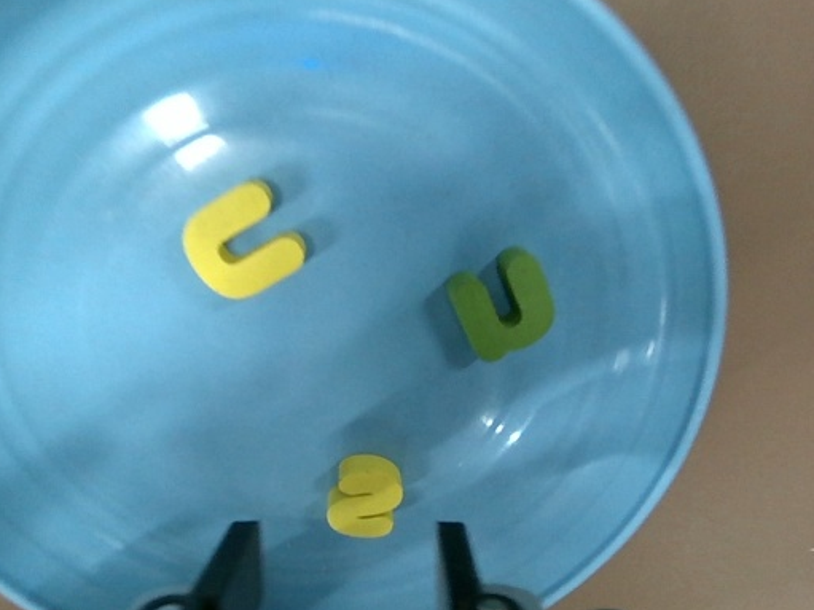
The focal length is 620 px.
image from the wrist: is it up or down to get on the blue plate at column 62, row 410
up
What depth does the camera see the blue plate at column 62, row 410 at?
15.6 centimetres
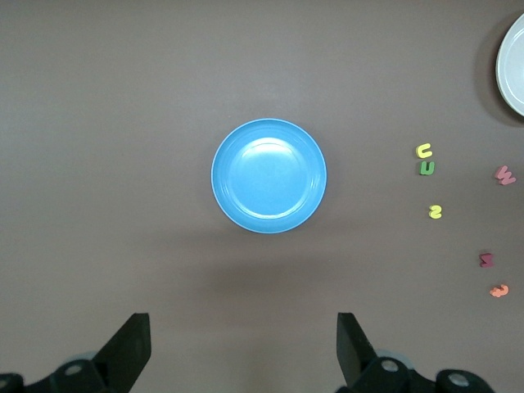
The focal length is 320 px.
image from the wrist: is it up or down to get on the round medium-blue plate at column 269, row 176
up
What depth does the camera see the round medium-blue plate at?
56.2 centimetres
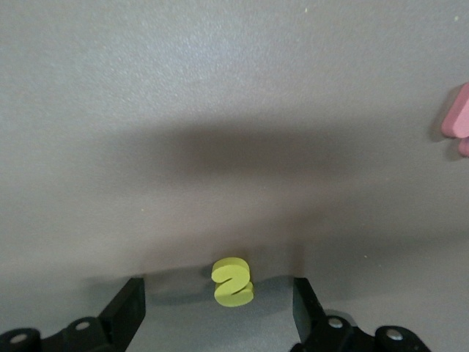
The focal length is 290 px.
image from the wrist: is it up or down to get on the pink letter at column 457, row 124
up
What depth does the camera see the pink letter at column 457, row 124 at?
12.6 centimetres
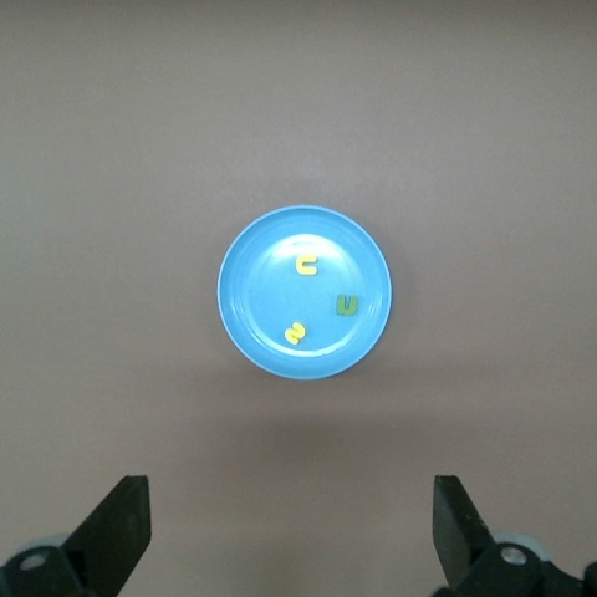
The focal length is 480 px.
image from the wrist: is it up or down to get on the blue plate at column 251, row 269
up
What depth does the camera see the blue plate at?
56.1 centimetres
